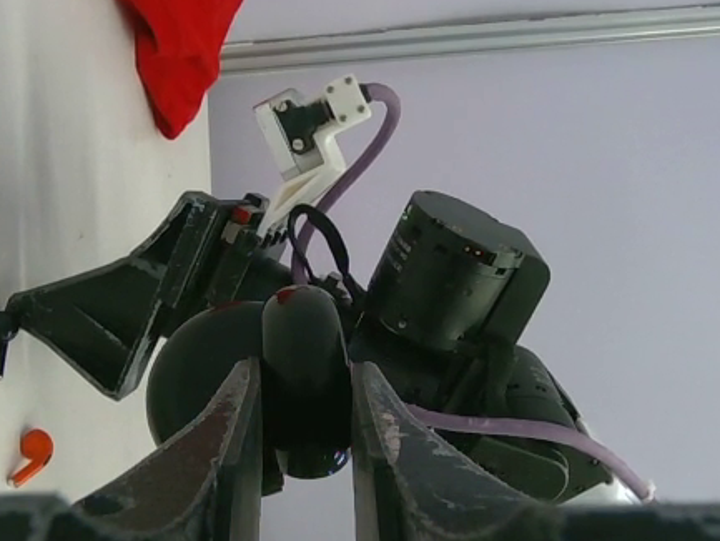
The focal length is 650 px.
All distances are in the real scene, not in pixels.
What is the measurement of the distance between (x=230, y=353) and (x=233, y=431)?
59mm

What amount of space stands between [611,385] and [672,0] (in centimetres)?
49.9

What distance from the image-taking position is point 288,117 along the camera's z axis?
297mm

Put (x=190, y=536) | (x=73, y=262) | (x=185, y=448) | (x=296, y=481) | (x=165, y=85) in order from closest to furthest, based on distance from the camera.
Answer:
(x=190, y=536)
(x=185, y=448)
(x=73, y=262)
(x=165, y=85)
(x=296, y=481)

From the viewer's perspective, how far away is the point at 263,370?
139mm

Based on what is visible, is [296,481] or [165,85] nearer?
[165,85]

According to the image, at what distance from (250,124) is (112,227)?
0.448 meters

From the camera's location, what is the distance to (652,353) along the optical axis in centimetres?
84.3

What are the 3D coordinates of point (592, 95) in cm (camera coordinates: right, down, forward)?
(30.4, -22.8, 87.5)

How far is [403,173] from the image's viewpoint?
870mm

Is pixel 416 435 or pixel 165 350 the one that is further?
pixel 165 350

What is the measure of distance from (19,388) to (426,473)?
0.299 m

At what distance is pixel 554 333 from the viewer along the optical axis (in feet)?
2.779

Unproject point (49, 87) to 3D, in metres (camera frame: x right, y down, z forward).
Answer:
(-0.186, -0.110, 0.378)

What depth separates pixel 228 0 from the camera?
650 millimetres

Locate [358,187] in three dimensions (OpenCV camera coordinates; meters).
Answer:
(-0.004, -0.110, 0.867)

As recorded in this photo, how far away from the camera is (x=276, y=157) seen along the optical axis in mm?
303

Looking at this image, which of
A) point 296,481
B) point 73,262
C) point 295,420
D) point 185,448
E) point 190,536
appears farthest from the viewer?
point 296,481

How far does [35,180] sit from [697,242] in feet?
2.597

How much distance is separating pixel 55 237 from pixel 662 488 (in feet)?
2.556

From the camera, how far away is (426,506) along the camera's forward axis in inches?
2.88

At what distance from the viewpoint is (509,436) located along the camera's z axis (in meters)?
0.294

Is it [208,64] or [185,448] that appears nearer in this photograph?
[185,448]
